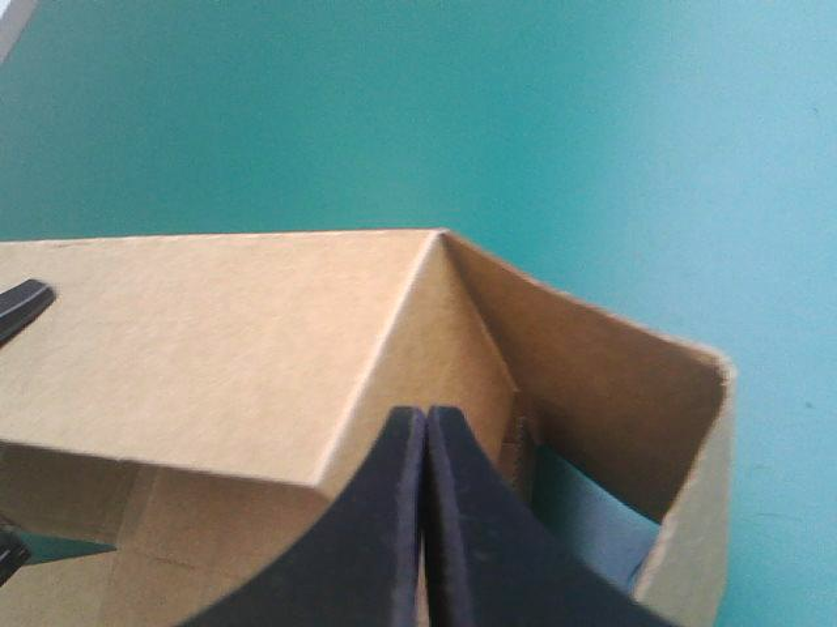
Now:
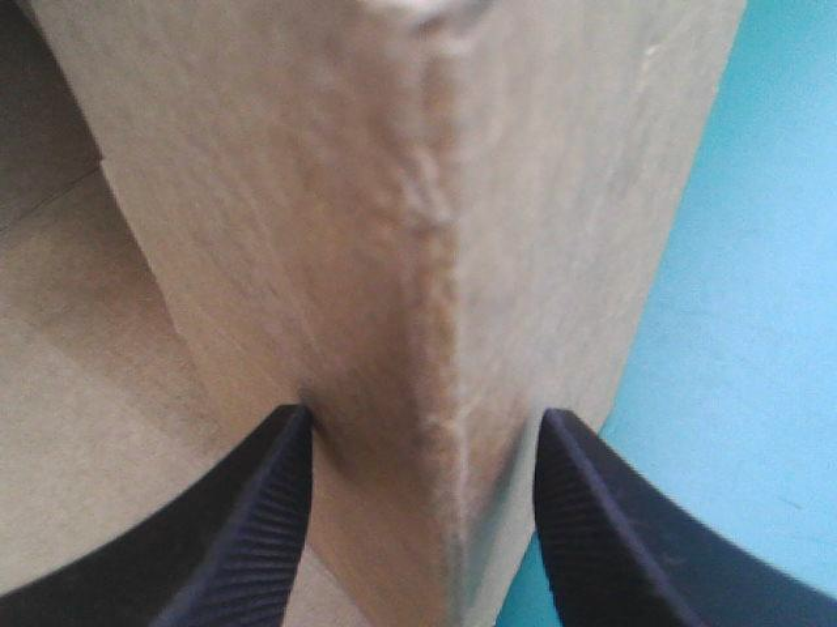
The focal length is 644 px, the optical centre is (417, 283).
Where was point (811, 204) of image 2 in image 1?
[617, 273]
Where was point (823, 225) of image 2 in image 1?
[627, 284]
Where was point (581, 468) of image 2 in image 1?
on the gripper
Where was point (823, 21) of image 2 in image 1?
[582, 144]
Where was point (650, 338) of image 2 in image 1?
hidden
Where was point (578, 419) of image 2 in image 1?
on the gripper
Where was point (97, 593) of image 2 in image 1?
on the gripper
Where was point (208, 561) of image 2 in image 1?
on the gripper
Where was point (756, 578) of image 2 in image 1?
on the gripper
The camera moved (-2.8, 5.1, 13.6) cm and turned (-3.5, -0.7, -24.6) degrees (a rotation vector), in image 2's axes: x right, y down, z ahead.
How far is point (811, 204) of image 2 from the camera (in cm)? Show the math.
Same point in image 1: (617, 273)
Lens distortion: small
Corrected for the turn = (617, 273) rotated by (3.5, 0.7, 24.6) degrees = (619, 321)
Shift in x = 619 - 811 = -192 px
Pixels from centre = 619 - 417 = 202 px
Depth = (focal length · move right - pixels from centre · move ahead) / shift = (644 · (-2.8) - 202 · 13.6) / (-192) = (-1803.2 - 2747.2) / (-192) = -4550.4 / (-192) = 23.7 cm
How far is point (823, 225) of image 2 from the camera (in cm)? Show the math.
Same point in image 1: (627, 284)
Lens distortion: small
Corrected for the turn = (627, 284) rotated by (3.5, 0.7, 24.6) degrees = (624, 335)
Shift in x = 624 - 823 = -199 px
Pixels from centre = 624 - 417 = 207 px
Depth = (focal length · move right - pixels from centre · move ahead) / shift = (644 · (-2.8) - 207 · 13.6) / (-199) = (-1803.2 - 2815.2) / (-199) = -4618.4 / (-199) = 23.2 cm
